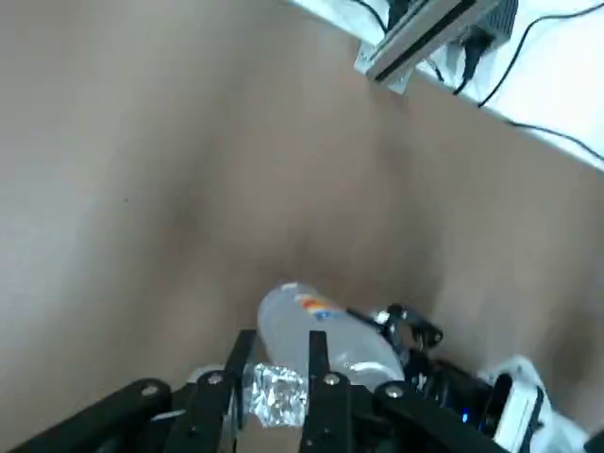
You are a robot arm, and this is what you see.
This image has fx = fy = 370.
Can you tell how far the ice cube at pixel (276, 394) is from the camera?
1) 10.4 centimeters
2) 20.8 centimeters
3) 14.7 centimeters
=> 3
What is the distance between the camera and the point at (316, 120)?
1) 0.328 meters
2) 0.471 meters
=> 2
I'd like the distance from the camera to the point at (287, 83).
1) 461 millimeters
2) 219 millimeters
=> 1
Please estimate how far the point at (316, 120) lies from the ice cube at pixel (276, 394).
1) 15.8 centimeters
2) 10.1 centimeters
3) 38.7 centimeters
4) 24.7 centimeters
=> 3
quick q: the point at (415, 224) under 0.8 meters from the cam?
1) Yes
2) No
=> 1
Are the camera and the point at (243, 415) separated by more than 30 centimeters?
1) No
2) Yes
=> 1
